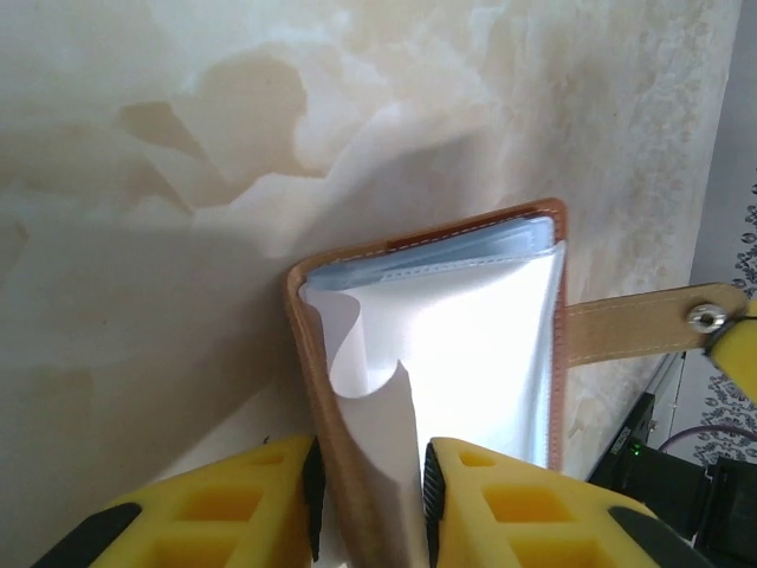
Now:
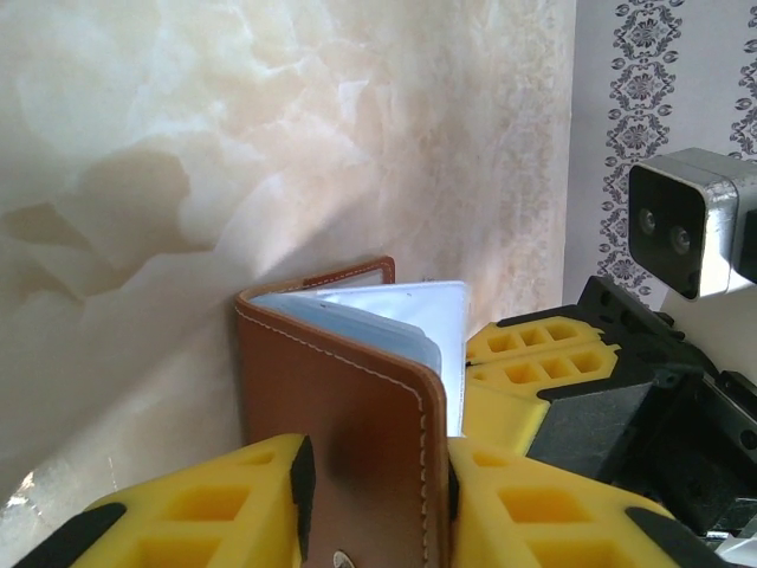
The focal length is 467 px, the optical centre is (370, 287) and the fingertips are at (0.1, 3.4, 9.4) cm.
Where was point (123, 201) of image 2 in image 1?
[239, 110]
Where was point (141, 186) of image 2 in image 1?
[258, 96]
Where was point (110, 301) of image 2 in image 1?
[219, 216]
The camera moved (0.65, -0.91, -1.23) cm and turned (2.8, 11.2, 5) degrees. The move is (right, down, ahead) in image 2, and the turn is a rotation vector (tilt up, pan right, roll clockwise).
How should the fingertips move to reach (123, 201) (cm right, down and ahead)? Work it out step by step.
Match in image 1: (239, 110)
Lens distortion: small
Without the rotation = (239, 110) rotated by (-2.8, -11.2, -5) degrees = (121, 139)
Disparity in y = 139 - 201 = -62 px
Pixels from centre = 139 - 287 = -148 px
Depth = (focal length * move down - pixels from centre * move ahead) / disparity = (467 * (-0.91) - (-148) * (-1.23)) / (-62) = (-424.97 - 182.04) / (-62) = -607.01 / (-62) = 9.8 cm
Right of the camera = (x - centre x) * depth / focal length = (123 - 370) * 9.8 / 467 = -5.2 cm
Down from the camera = (y - centre y) * depth / focal length = (201 - 287) * 9.8 / 467 = -1.8 cm
From the fingertips = (right, down, depth) - fingertips = (-5.2, -1.8, 9.8) - (0.1, 3.4, 9.4) = (-5.3, -5.2, 0.4) cm
Would the fingertips close on that exact spot? no
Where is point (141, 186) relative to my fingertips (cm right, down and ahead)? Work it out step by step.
Match in image 1: (258, 96)
Lens distortion: small
Without the rotation = (258, 96) rotated by (-2.8, -11.2, -5) degrees = (142, 124)
Disparity in y = 124 - 186 = -62 px
Pixels from centre = 124 - 287 = -163 px
Depth = (focal length * move down - pixels from centre * move ahead) / disparity = (467 * (-0.91) - (-163) * (-1.23)) / (-62) = (-424.97 - 200.49) / (-62) = -625.46 / (-62) = 10.1 cm
Right of the camera = (x - centre x) * depth / focal length = (141 - 370) * 10.1 / 467 = -5.0 cm
Down from the camera = (y - centre y) * depth / focal length = (186 - 287) * 10.1 / 467 = -2.2 cm
From the fingertips = (right, down, depth) - fingertips = (-5.0, -2.2, 10.1) - (0.1, 3.4, 9.4) = (-5.1, -5.6, 0.7) cm
Would the fingertips close on that exact spot? no
